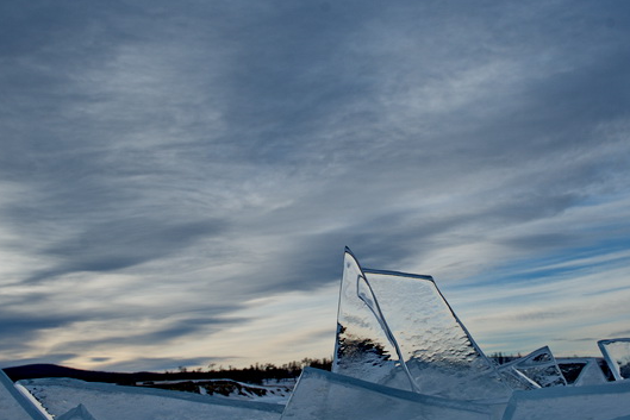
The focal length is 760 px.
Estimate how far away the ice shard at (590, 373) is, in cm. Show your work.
Endpoints: (574, 380), (608, 380)
True span: about 17.9 cm
Span in pixels = 608 - 574 = 34 px
Distance from the camera = focal length * true span / span in pixels = 760 * 17.9 / 34 = 400.1 cm
